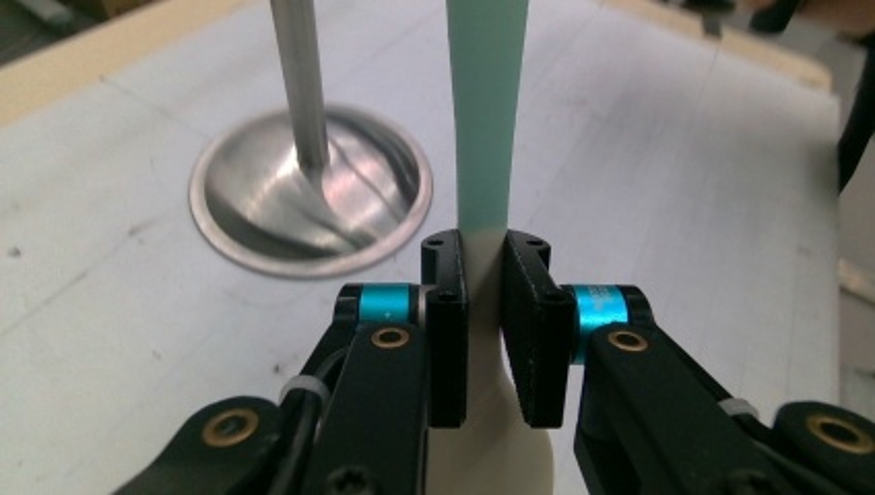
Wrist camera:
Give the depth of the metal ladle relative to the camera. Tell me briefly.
The depth of the metal ladle is 27.4 cm.
